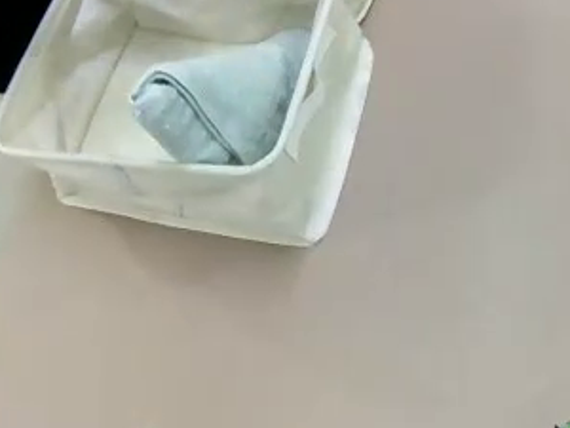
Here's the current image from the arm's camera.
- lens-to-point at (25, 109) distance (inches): 23.9
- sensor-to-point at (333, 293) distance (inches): 22.3
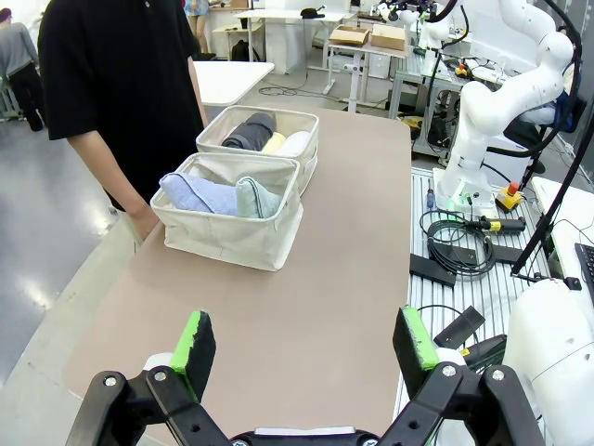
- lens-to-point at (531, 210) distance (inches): 41.4
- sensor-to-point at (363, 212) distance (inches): 32.1
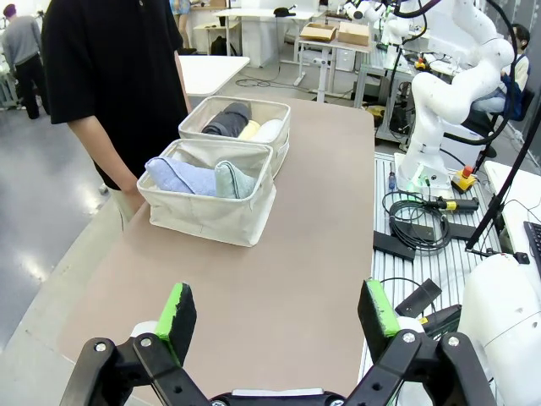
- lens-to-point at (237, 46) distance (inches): 160.8
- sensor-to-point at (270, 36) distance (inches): 159.2
